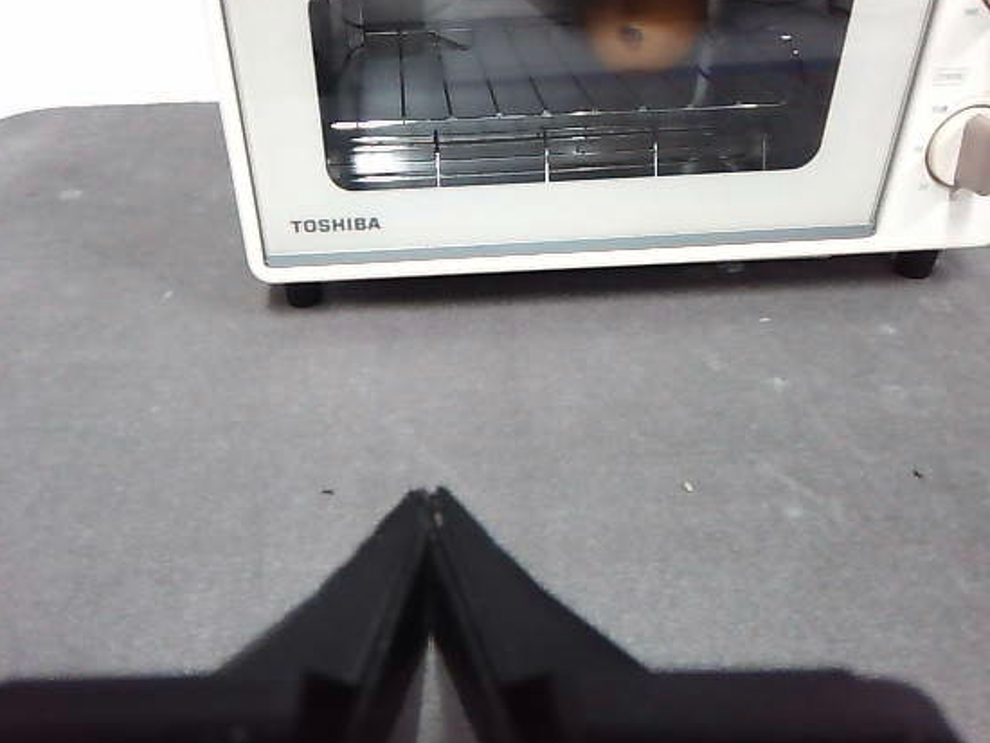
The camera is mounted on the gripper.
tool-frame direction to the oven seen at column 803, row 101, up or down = up
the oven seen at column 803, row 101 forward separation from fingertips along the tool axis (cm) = 26.7
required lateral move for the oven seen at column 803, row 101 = right
